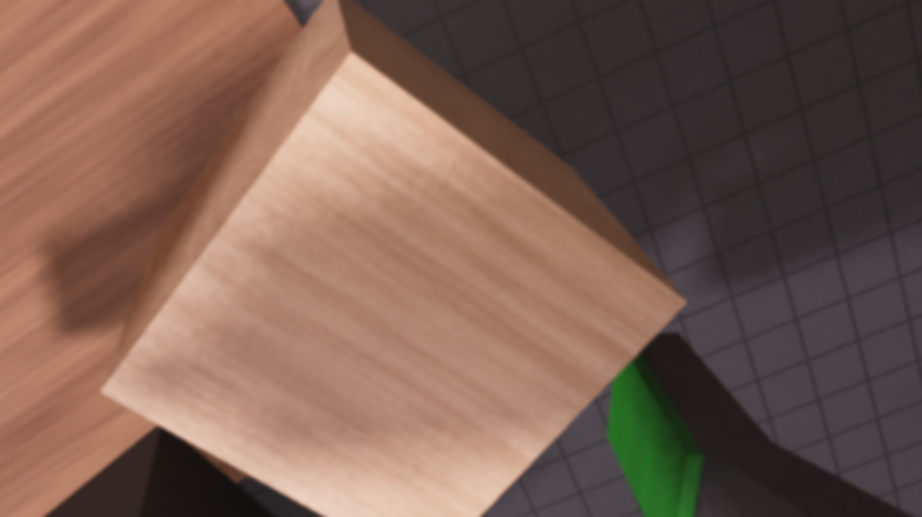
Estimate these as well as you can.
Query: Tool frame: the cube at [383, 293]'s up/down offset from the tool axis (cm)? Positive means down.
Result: -3.1
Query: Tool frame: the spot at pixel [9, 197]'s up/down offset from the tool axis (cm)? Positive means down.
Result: -2.6
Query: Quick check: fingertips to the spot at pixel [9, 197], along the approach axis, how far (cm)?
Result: 2.7
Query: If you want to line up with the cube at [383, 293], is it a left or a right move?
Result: right
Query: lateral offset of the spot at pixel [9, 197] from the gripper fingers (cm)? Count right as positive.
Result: -5.0
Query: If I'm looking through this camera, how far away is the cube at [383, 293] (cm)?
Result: 11.4
